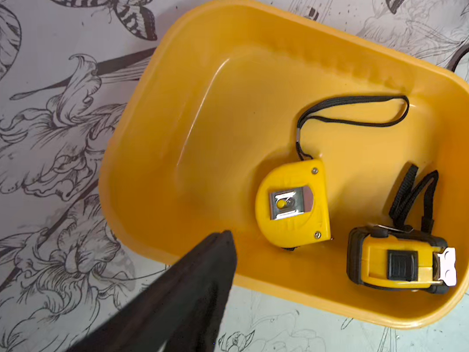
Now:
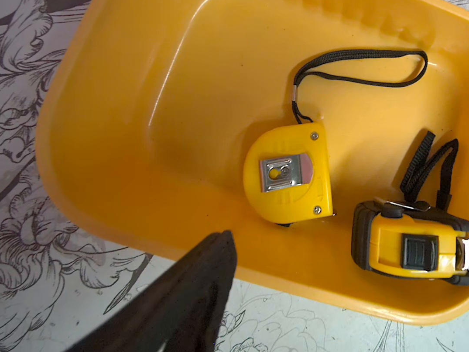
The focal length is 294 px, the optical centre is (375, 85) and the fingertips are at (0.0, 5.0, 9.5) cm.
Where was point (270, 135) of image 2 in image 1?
[277, 170]
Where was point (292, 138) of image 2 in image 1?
[296, 173]
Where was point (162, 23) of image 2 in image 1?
[191, 82]
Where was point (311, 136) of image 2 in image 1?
[312, 171]
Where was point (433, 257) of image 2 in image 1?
[413, 269]
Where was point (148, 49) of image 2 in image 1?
[180, 103]
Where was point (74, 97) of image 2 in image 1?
[128, 143]
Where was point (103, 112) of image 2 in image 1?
[145, 155]
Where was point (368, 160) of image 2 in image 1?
[361, 190]
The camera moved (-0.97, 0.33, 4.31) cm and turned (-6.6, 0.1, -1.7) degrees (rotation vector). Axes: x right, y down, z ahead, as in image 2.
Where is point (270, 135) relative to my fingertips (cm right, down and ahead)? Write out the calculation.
Same point in image 1: (277, 170)
Lens distortion: small
Without the rotation = (277, 170) rotated by (6.6, -0.1, 1.7) degrees = (277, 132)
Disparity in x = 277 - 270 = 7 px, too small to triangulate
Estimated depth: about 18.8 cm
Right of the camera: about -6.7 cm
Down from the camera: about 3.0 cm
Offset = (right, down, depth) - fingertips = (-6.7, 3.0, 18.8) - (0.0, 5.0, 9.5) = (-6.7, -2.0, 9.3) cm
Between the fingers? no
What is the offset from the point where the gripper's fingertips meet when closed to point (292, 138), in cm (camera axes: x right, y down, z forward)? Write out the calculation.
Same point in image 1: (296, 173)
Lens distortion: small
Without the rotation = (296, 173) rotated by (6.6, -0.1, 1.7) degrees = (296, 135)
Disparity in x = 296 - 292 = 4 px, too small to triangulate
Estimated depth: about 18.8 cm
Right of the camera: about -5.3 cm
Down from the camera: about 3.1 cm
Offset = (right, down, depth) - fingertips = (-5.3, 3.1, 18.8) - (0.0, 5.0, 9.5) = (-5.3, -1.9, 9.3) cm
Between the fingers? no
